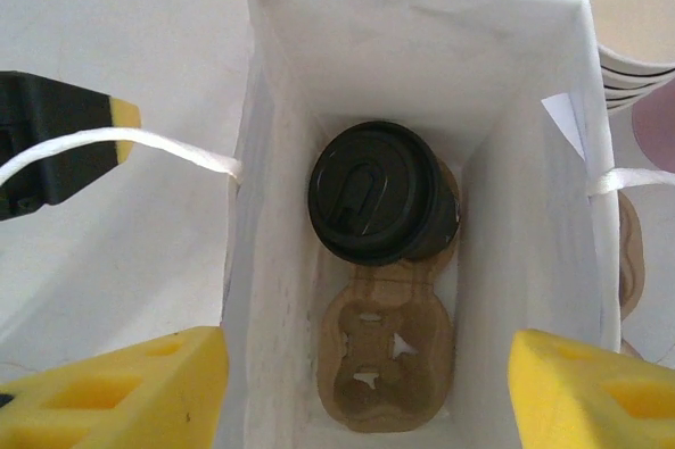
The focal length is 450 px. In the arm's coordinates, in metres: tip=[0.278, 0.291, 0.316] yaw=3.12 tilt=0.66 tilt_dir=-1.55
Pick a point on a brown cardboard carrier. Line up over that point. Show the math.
Brown cardboard carrier: pixel (376, 365)
Going straight down, the gripper lands at: (379, 297)
Offset right in the image: about -0.003 m
Offset up in the image: about -0.056 m
Image right, in the arm's axes = (cos(yaw), sin(yaw)) = (cos(3.12), sin(3.12)) = (-1.000, 0.022)
Image up, in the arm's axes = (-sin(yaw), cos(yaw)) = (-0.022, -1.000)
Move = offset right * image right + offset up * image up = -0.003 * (-1.000, 0.022) + (-0.056) * (-0.022, -1.000) = (0.004, 0.056) m
New position = tip + move = (0.278, 0.291) + (0.004, 0.056) = (0.282, 0.347) m
Distance to move = sqrt(0.004^2 + 0.056^2) = 0.056 m
Lined up already (within 0.02 m)? 0.056 >= 0.02, so no
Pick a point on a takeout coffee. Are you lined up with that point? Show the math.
Takeout coffee: pixel (373, 192)
Going straight down, the gripper lands at: (379, 297)
Offset right in the image: about -0.001 m
Offset up in the image: about 0.063 m
Image right, in the arm's axes = (cos(yaw), sin(yaw)) = (cos(3.12), sin(3.12)) = (-1.000, 0.022)
Image up, in the arm's axes = (-sin(yaw), cos(yaw)) = (-0.022, -1.000)
Move = offset right * image right + offset up * image up = -0.001 * (-1.000, 0.022) + 0.063 * (-0.022, -1.000) = (0.000, -0.063) m
New position = tip + move = (0.278, 0.291) + (0.000, -0.063) = (0.278, 0.228) m
Distance to move = sqrt(0.000^2 + (-0.063)^2) = 0.063 m
Lined up (within 0.02 m)? 0.063 >= 0.02, so no
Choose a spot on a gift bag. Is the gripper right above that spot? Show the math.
Gift bag: pixel (342, 42)
Going straight down, the gripper lands at: (379, 297)
Offset right in the image: about -0.013 m
Offset up in the image: about 0.112 m
Image right, in the arm's axes = (cos(yaw), sin(yaw)) = (cos(3.12), sin(3.12)) = (-1.000, 0.022)
Image up, in the arm's axes = (-sin(yaw), cos(yaw)) = (-0.022, -1.000)
Move = offset right * image right + offset up * image up = -0.013 * (-1.000, 0.022) + 0.112 * (-0.022, -1.000) = (0.011, -0.112) m
New position = tip + move = (0.278, 0.291) + (0.011, -0.112) = (0.289, 0.179) m
Distance to move = sqrt(0.011^2 + (-0.112)^2) = 0.113 m
Lined up (within 0.02 m)? 0.113 >= 0.02, so no
